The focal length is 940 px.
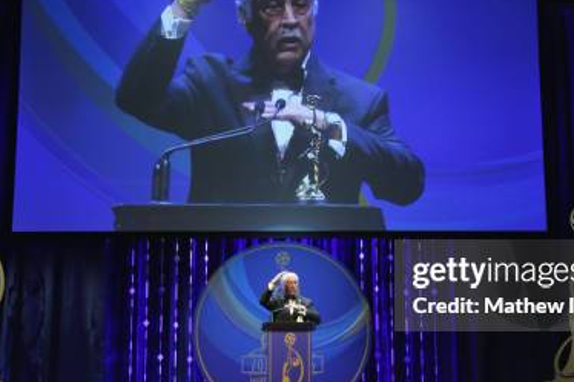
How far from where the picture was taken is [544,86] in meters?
7.38

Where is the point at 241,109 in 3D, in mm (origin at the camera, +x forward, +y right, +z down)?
(7118, -341, -614)

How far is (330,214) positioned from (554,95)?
2.35 metres

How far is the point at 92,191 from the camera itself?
23.1 ft

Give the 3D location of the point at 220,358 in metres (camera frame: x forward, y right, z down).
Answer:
(7.21, -0.51, 1.27)

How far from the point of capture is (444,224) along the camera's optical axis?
6.99 metres

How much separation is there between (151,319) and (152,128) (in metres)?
1.53

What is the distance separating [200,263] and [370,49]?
216 cm

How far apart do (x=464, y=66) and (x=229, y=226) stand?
2166 mm

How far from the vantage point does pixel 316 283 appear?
7.35 metres

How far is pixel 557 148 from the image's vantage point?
7811 mm

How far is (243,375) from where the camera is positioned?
7182 millimetres

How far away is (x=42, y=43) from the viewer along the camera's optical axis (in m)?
7.19

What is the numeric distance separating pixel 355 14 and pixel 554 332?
118 inches

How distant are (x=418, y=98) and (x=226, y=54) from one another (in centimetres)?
150

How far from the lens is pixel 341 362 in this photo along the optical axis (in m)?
7.28

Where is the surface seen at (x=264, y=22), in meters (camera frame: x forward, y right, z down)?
(7.24, -0.17, -1.30)

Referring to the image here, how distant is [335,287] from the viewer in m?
7.36
